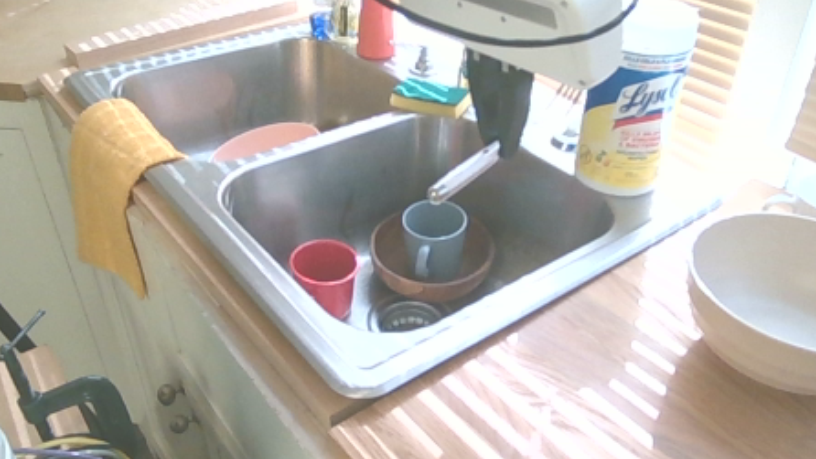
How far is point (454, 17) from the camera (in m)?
0.550
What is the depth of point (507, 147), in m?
0.597
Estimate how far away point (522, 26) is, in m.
0.500
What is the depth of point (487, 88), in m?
0.576
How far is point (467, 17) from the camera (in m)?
0.539
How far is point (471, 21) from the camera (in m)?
0.538
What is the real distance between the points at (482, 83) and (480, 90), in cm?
0.8
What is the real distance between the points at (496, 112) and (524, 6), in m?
0.112
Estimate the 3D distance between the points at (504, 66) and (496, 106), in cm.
4.7
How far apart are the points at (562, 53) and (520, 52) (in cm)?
3.9
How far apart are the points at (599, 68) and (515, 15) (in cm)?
7.2
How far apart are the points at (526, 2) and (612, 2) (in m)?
0.059
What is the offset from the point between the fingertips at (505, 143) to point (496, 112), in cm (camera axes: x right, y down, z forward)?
-1.1, -2.3, -2.2
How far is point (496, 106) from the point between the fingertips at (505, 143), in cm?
3.8
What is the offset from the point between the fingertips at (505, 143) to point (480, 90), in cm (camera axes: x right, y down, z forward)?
-2.5, -3.9, -2.8
